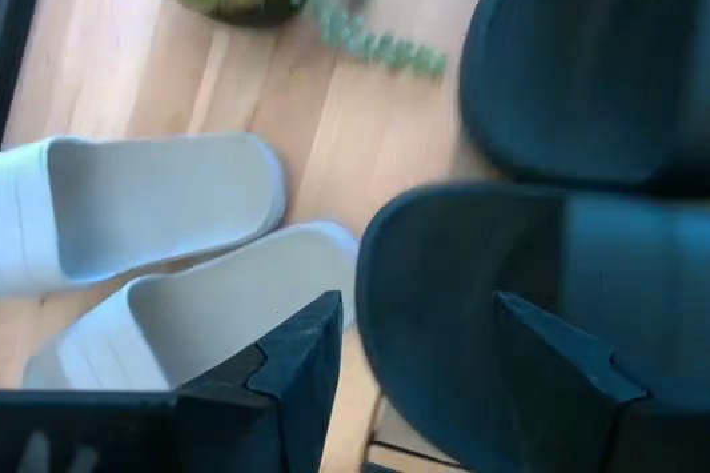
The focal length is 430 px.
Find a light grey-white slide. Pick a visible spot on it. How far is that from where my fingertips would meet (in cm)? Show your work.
Where the fingertips would meet: at (407, 313), depth ≈ 11.0 cm
Light grey-white slide: at (68, 211), depth ≈ 28.0 cm
Ahead = object depth − fingertip depth = 28.0 − 11.0 = 17.0 cm
Right of the fingertips ≈ -20.7 cm
Down from the fingertips ≈ -3.7 cm
Distance = √(ahead² + right² + down²) = √(17.0² + (-20.7)² + (-3.7)²) = 27.0 cm
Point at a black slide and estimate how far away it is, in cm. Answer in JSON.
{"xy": [644, 125], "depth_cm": 22.2}
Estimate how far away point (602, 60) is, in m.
0.239
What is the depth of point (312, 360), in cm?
7.3
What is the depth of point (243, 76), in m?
0.316
